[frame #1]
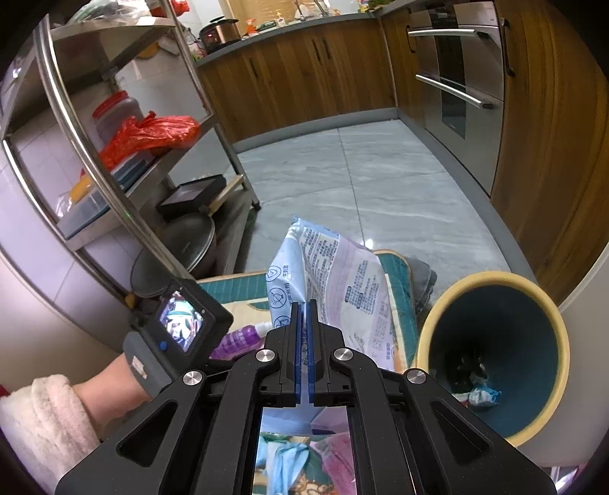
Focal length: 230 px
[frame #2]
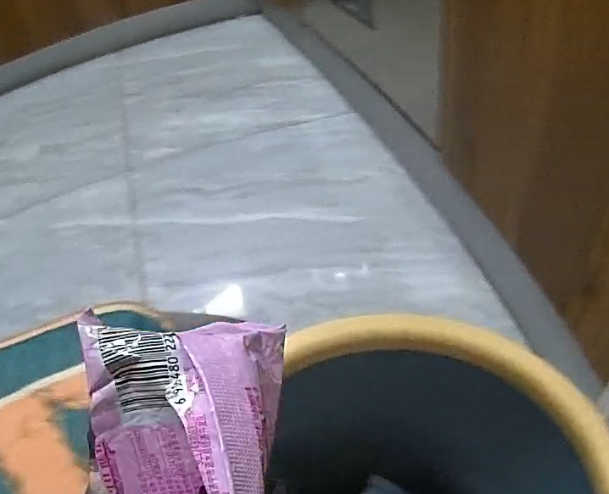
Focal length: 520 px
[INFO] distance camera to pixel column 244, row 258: 72.1 cm.
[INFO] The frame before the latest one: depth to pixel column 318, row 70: 110.8 cm.
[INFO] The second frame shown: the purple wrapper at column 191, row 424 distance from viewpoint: 10.4 cm.
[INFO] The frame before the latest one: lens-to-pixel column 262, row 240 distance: 85.3 cm.
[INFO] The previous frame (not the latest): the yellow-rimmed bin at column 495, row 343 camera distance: 31.8 cm.
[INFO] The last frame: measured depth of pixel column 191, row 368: 11.2 cm.
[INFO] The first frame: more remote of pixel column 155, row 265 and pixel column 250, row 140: Pixel column 250, row 140.
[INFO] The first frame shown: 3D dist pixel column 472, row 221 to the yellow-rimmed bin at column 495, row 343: 47.1 cm.
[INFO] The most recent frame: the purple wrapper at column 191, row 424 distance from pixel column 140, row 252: 68.7 cm.
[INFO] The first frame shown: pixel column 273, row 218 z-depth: 92.3 cm.
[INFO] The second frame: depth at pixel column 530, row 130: 46.8 cm.
